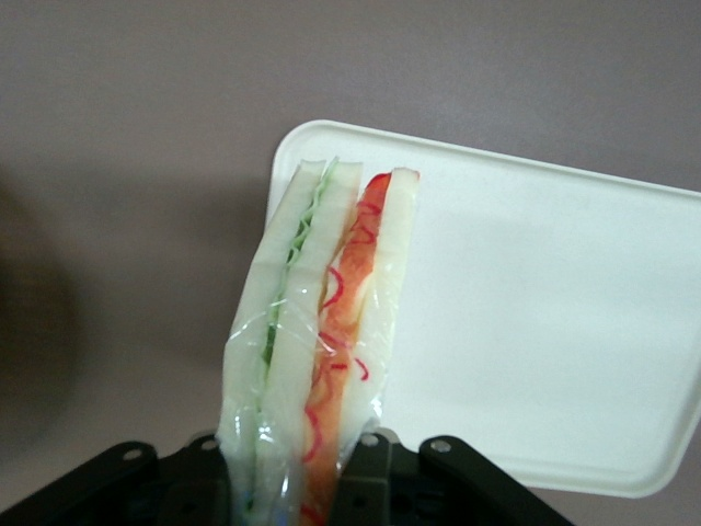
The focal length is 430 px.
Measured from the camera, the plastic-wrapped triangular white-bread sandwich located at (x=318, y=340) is 11.6 cm away.
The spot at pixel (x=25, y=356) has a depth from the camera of 33.2 cm.
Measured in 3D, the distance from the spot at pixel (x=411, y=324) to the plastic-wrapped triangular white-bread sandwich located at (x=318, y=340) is 23.0 cm.
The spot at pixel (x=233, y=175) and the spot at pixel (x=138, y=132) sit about 7.1 cm from each other.
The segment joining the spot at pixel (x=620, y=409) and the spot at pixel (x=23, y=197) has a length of 50.4 cm.
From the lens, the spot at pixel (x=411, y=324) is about 33.8 cm away.
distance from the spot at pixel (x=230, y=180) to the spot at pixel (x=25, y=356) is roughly 21.6 cm
